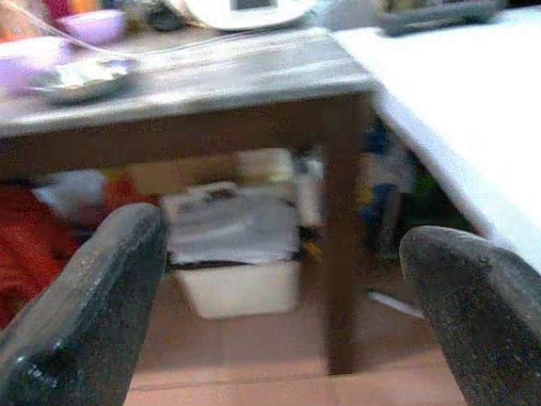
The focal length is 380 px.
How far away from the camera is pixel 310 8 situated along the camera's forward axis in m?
0.77

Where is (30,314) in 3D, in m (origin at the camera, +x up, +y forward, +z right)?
(-0.018, 0.060, -0.038)

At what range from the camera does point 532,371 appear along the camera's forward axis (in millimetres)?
61

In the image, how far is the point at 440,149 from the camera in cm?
37.3

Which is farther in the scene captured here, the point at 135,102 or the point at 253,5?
the point at 253,5

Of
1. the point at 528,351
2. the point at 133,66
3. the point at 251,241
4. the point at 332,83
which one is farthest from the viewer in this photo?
the point at 251,241

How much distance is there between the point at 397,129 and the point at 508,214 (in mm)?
215

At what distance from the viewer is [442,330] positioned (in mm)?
86

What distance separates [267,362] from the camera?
3.143 feet

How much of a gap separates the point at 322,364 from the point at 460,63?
0.74 metres

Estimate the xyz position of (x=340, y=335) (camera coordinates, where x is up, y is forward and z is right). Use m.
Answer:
(-0.288, 0.831, 0.151)

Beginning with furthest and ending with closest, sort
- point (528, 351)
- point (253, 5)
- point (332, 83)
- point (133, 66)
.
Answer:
point (253, 5), point (133, 66), point (332, 83), point (528, 351)

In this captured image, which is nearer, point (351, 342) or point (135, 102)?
point (135, 102)

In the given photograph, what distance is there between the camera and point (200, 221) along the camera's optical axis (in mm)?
1019

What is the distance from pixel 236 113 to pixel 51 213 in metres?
0.63

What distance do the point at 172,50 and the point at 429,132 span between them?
0.56 m

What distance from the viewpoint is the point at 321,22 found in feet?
2.75

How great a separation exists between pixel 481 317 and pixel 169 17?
103.1 cm

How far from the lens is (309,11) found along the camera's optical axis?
0.78 meters

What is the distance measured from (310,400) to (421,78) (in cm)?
73.2

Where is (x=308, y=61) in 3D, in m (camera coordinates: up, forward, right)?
(0.211, 0.574, 0.056)

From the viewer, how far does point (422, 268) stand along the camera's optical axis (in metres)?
0.10

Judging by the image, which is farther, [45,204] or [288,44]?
[45,204]
